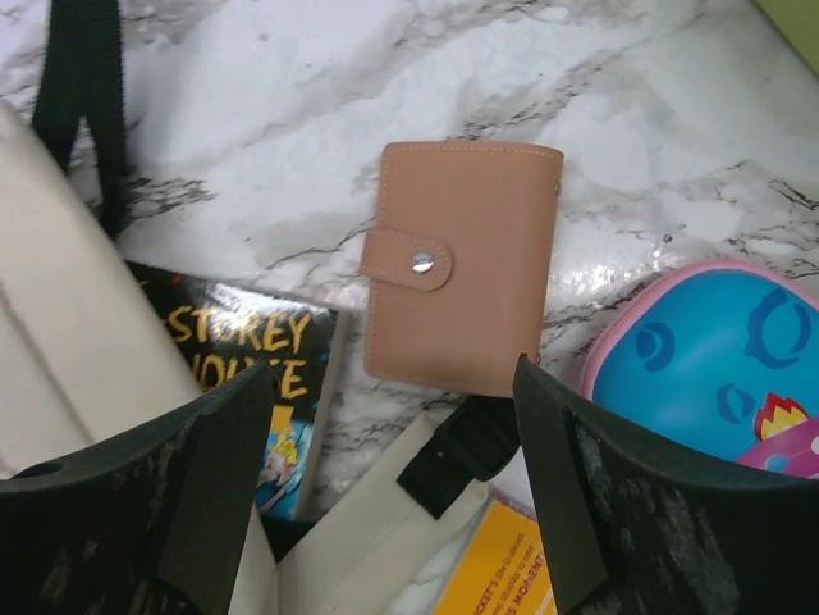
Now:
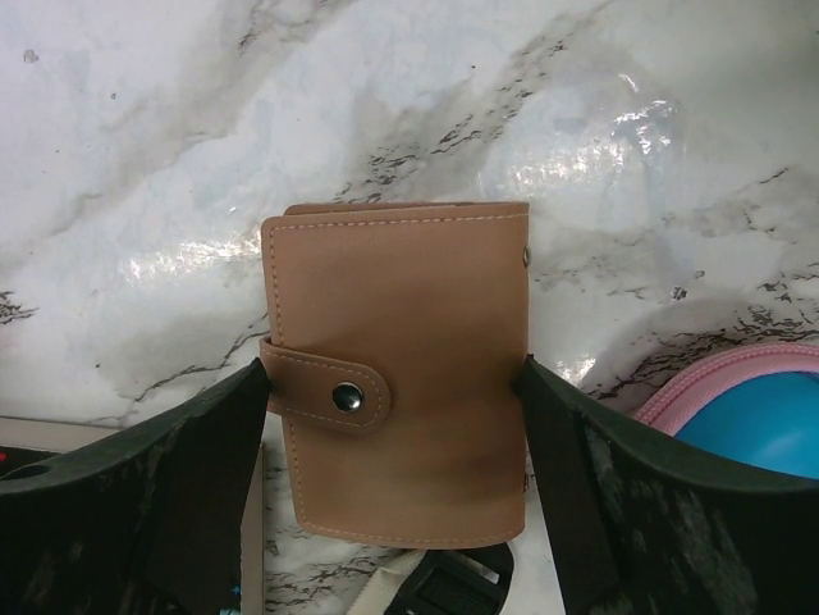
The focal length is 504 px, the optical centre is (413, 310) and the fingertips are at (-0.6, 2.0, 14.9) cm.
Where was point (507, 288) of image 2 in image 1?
[541, 203]
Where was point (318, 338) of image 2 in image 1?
[407, 222]
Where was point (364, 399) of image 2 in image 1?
[433, 264]
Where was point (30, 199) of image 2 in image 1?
[235, 122]
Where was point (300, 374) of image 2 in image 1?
[390, 245]
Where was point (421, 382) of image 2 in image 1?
[479, 258]
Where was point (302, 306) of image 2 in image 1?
[401, 200]
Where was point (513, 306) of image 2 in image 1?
[545, 215]
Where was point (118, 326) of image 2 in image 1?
[269, 213]
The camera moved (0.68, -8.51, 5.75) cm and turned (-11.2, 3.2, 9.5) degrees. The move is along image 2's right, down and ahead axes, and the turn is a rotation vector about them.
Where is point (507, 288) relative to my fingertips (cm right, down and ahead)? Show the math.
In image 1: (541, 203)
Lens distortion: small
Corrected for the turn = (541, 203) rotated by (11.2, -3.2, -9.5) degrees = (490, 78)
Disparity in y = 78 - 288 = -210 px
Pixels from centre = 78 - 310 = -232 px
Depth = (focal length * move down - pixels from centre * move ahead) / disparity = (504 * (-8.51) - (-232) * 5.75) / (-210) = (-4289.04 - (-1334)) / (-210) = -2955.04 / (-210) = 14.1 cm
Right of the camera = (x - centre x) * depth / focal length = (507 - 413) * 14.1 / 504 = 2.6 cm
Down from the camera = (y - centre y) * depth / focal length = (288 - 310) * 14.1 / 504 = -0.6 cm
Offset = (right, down, depth) - fingertips = (2.6, -0.6, 14.1) - (-0.6, 2.0, 14.9) = (3.2, -2.6, -0.8) cm
Between the fingers? no
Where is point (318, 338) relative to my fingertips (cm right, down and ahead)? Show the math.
In image 1: (407, 222)
Lens distortion: small
Corrected for the turn = (407, 222) rotated by (11.2, -3.2, -9.5) degrees = (354, 120)
Disparity in y = 120 - 338 = -218 px
Pixels from centre = 120 - 310 = -190 px
Depth = (focal length * move down - pixels from centre * move ahead) / disparity = (504 * (-8.51) - (-190) * 5.75) / (-218) = (-4289.04 - (-1092.5)) / (-218) = -3196.54 / (-218) = 14.7 cm
Right of the camera = (x - centre x) * depth / focal length = (318 - 413) * 14.7 / 504 = -2.8 cm
Down from the camera = (y - centre y) * depth / focal length = (338 - 310) * 14.7 / 504 = 0.8 cm
Offset = (right, down, depth) - fingertips = (-2.8, 0.8, 14.7) - (-0.6, 2.0, 14.9) = (-2.2, -1.2, -0.2) cm
Between the fingers? maybe
